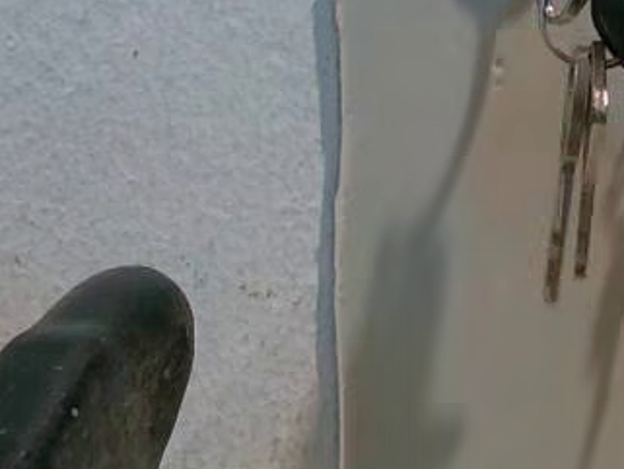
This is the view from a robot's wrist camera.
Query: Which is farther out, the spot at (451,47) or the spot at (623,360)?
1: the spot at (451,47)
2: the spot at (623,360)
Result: 2
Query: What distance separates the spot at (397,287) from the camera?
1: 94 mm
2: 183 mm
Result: 2
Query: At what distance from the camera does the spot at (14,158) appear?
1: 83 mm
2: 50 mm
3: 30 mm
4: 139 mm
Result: 4
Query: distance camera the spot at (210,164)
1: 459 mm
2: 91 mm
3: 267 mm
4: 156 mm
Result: 4
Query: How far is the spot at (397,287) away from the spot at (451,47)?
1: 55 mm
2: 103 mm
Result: 1
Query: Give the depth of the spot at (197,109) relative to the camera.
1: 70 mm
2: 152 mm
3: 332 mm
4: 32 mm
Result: 2
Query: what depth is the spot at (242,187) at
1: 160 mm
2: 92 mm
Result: 1
